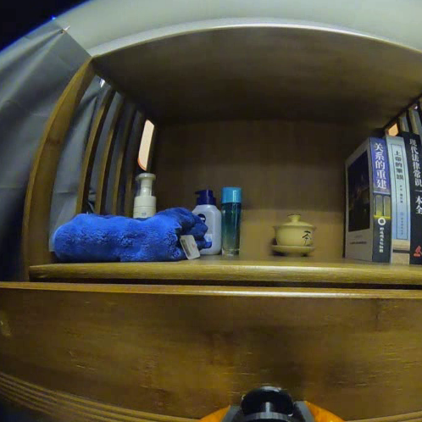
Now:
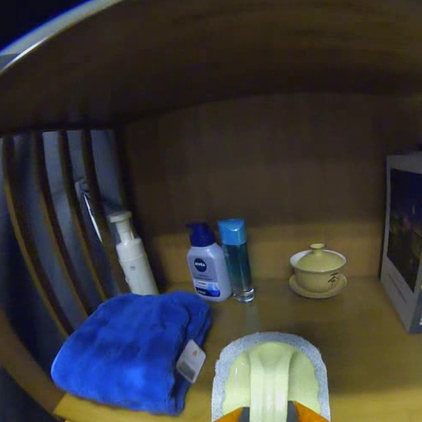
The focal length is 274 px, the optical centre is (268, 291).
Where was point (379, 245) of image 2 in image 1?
[342, 227]
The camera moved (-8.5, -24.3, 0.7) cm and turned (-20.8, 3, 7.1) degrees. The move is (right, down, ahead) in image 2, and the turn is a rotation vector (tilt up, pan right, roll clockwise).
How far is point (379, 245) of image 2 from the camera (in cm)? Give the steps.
In image 1: (342, 227)
Lens distortion: too large to triangulate
Estimated depth ≈ 42.5 cm
